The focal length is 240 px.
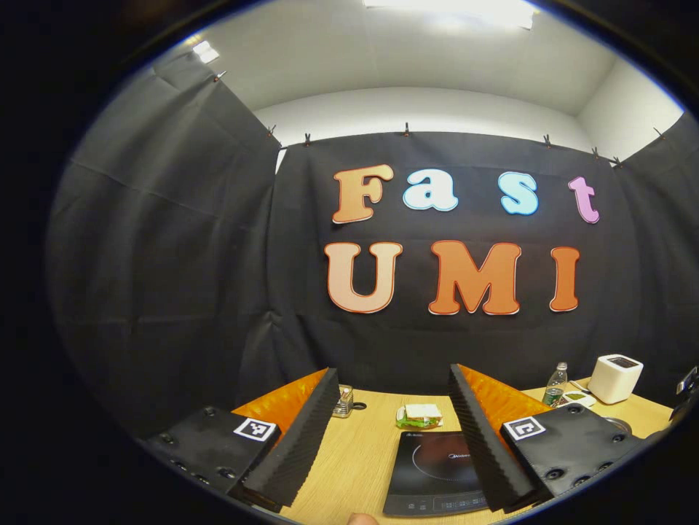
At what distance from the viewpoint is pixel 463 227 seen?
838 millimetres

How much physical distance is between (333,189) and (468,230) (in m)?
0.632

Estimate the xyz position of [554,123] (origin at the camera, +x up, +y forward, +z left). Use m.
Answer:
(2.048, 1.500, -2.429)

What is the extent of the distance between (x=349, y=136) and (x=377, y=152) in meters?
0.233

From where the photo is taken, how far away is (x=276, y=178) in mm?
1088

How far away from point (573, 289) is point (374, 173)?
106.9 cm

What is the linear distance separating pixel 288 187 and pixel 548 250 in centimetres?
123.7

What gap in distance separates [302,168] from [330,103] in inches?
87.04

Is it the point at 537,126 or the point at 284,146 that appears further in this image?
the point at 537,126

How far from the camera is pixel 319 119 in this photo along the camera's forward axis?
2.400 metres

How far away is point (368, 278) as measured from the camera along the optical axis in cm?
91.7

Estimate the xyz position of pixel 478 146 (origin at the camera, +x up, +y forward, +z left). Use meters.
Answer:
(0.658, 0.886, -0.604)

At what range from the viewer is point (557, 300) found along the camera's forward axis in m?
0.642

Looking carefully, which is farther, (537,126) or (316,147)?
(537,126)

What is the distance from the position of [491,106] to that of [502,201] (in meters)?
2.361

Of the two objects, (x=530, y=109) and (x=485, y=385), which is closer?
(x=485, y=385)

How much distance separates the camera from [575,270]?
0.633 meters

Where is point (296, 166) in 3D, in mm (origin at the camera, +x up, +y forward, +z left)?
(573, 1131, 300)

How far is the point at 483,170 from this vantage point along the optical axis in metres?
0.859

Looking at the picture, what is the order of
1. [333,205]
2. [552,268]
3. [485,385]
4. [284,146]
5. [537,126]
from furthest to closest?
[537,126] → [284,146] → [333,205] → [552,268] → [485,385]

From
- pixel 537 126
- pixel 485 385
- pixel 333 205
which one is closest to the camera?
pixel 485 385

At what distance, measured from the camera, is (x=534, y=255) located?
71.7 centimetres

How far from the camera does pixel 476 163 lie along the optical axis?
87.4 cm
